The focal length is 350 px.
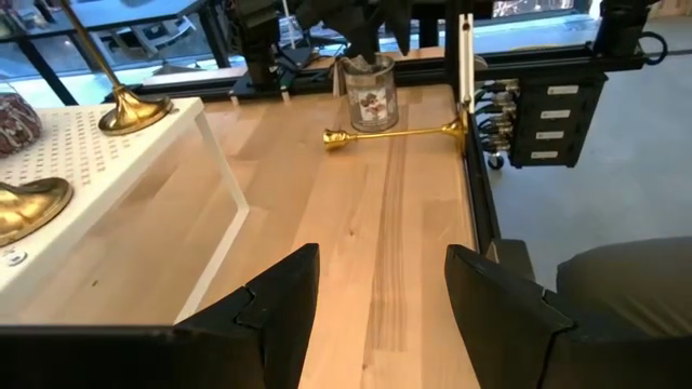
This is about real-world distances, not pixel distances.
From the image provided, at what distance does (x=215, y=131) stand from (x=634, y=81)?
2.491m

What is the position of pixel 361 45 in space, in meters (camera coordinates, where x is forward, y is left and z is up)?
(0.464, -0.017, 0.202)

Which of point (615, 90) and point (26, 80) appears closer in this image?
point (615, 90)

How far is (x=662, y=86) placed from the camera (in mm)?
1989

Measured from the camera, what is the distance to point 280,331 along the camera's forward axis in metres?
0.068

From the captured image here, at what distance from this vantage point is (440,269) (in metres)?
0.341

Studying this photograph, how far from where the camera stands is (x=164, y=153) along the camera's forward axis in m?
0.584

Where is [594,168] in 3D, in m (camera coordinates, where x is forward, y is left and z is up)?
(1.581, -1.117, 0.137)

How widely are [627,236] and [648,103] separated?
3.523 ft

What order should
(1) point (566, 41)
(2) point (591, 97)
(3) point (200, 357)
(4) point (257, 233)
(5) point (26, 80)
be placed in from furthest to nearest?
(5) point (26, 80), (1) point (566, 41), (2) point (591, 97), (4) point (257, 233), (3) point (200, 357)

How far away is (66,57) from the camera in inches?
130.75

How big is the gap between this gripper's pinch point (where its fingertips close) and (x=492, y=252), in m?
0.205

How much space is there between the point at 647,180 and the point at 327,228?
1686mm

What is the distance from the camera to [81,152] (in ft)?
0.964

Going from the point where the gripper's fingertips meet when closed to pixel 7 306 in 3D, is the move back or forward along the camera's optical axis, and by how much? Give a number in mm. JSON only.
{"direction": "forward", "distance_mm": 82}

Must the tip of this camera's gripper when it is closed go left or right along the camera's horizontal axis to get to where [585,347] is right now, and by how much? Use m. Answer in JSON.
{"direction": "right", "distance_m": 0.025}

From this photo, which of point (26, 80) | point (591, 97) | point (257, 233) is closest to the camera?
point (257, 233)

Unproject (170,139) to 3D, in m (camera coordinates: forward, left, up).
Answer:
(0.308, 0.159, 0.052)

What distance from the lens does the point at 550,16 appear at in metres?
3.015

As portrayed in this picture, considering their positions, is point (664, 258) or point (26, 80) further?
point (26, 80)

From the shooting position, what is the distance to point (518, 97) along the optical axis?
61.6cm

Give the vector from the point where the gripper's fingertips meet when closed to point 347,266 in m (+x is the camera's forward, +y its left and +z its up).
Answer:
(0.250, 0.012, -0.051)

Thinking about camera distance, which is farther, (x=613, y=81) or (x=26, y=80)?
(x=26, y=80)

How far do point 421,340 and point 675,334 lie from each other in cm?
41.8

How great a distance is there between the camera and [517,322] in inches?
2.69

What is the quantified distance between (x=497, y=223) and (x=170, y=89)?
2.422ft

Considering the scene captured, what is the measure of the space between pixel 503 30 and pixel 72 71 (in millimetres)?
4078
